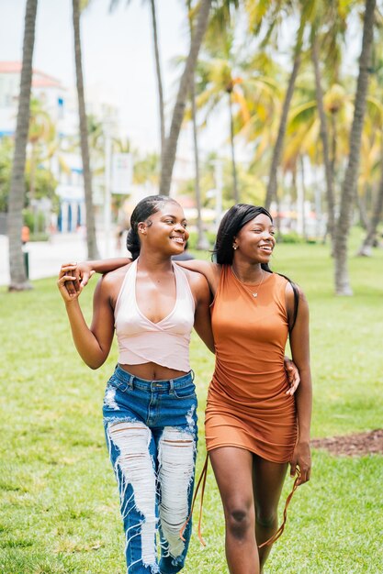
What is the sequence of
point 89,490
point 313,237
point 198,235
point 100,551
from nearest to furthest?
1. point 100,551
2. point 89,490
3. point 198,235
4. point 313,237

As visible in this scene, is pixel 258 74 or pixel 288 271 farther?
pixel 258 74

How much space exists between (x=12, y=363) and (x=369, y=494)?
230 inches

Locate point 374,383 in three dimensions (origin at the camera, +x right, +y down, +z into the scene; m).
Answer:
(2.09, 1.11, 9.83)

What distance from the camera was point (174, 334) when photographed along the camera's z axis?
380 centimetres

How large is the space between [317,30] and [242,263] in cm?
1915

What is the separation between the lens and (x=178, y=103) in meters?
17.0

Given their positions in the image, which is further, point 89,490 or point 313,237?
point 313,237

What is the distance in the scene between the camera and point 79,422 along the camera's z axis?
7902mm

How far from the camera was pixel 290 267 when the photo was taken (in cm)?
2845

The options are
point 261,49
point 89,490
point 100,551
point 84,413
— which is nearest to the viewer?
point 100,551

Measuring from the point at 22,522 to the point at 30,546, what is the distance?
0.41 m

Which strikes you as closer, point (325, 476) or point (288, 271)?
point (325, 476)

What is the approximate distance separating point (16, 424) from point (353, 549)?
12.7 feet

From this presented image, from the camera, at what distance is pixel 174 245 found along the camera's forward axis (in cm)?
385

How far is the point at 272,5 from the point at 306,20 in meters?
5.69

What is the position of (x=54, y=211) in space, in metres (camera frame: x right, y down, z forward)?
(-10.97, -6.07, 69.00)

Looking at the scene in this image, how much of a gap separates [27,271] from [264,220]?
686 inches

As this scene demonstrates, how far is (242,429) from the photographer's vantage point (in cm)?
381

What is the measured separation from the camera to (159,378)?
148 inches

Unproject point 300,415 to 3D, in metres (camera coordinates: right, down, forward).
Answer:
(0.50, 0.59, 3.93)

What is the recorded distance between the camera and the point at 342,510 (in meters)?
5.65

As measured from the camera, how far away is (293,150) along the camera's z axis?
145 feet
